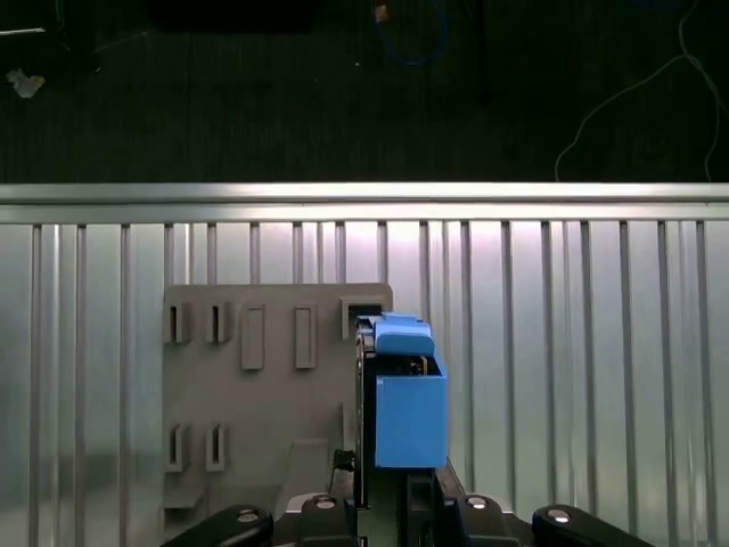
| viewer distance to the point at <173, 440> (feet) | 1.3 |
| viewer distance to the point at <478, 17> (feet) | 4.2 |
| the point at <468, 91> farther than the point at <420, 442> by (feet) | 3.7 |
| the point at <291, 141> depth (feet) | 4.0 |
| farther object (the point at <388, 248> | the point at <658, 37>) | point at <658, 37> |
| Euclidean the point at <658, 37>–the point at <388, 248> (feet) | 4.6 |
